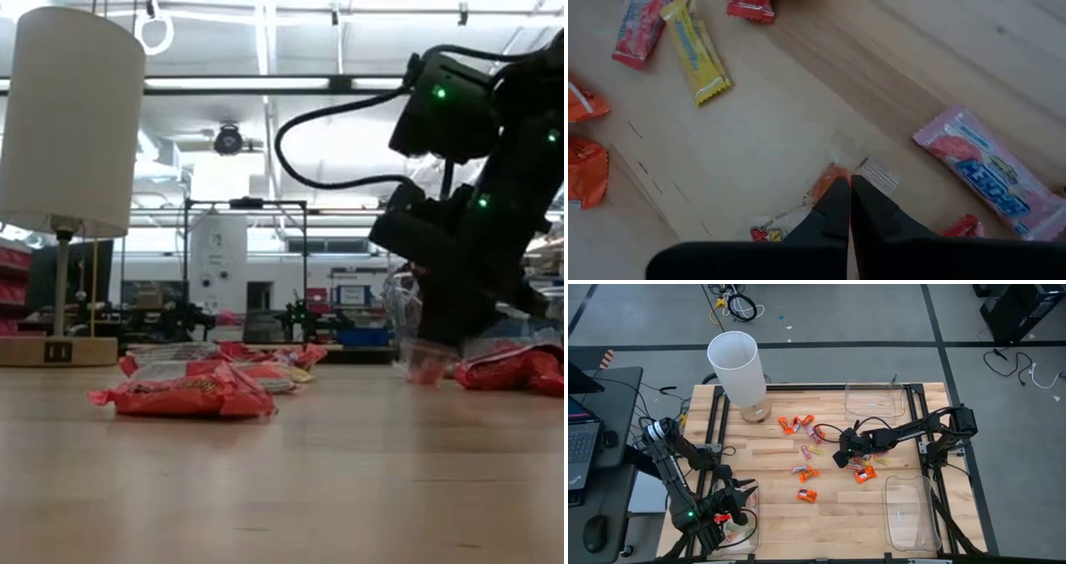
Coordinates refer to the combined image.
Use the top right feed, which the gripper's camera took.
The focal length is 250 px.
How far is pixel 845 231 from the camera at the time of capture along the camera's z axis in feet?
0.201

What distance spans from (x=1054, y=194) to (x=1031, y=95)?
0.042 m

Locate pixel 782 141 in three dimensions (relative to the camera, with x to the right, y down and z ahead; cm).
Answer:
(-1.8, 0.0, 12.8)

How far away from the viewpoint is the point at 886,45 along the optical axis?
125 millimetres

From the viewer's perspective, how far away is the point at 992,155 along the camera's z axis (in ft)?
0.334

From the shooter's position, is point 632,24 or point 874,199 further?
point 632,24

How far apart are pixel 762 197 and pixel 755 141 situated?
29mm

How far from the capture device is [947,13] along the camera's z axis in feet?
0.397

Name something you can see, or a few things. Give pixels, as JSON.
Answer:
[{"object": "clear-and-red wrapped candy", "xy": [835, 175]}]

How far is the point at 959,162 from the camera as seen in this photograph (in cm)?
10.4

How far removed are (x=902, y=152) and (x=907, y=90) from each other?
30 millimetres

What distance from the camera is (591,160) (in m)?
0.141

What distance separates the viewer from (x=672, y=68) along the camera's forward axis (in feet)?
0.485

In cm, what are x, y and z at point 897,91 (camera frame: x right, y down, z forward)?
(3.7, -2.4, 12.0)

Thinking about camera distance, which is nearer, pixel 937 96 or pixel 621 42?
pixel 937 96

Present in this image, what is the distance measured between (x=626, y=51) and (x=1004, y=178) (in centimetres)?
20.3

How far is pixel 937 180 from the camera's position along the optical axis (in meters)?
0.111

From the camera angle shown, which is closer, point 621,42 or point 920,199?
point 920,199
